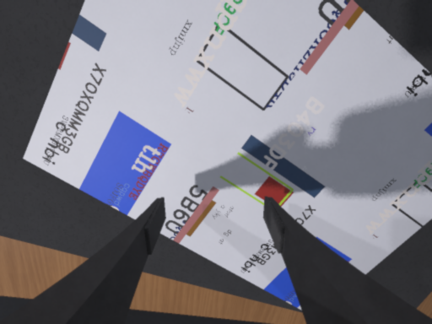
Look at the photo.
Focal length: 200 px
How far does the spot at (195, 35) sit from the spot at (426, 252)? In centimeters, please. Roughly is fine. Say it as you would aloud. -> Twenty-six centimetres.
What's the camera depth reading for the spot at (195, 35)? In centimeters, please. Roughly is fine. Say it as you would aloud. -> Thirteen centimetres.
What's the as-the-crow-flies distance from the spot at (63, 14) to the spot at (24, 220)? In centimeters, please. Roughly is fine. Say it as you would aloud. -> Sixteen centimetres.
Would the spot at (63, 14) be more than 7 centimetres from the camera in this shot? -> Yep.
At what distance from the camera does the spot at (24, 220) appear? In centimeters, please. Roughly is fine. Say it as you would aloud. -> Seventeen centimetres.
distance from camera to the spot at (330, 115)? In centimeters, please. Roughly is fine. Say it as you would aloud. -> Fourteen centimetres.
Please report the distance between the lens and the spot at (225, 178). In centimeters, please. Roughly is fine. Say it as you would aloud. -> Sixteen centimetres.
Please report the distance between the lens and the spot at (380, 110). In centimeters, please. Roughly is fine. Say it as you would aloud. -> Fourteen centimetres.
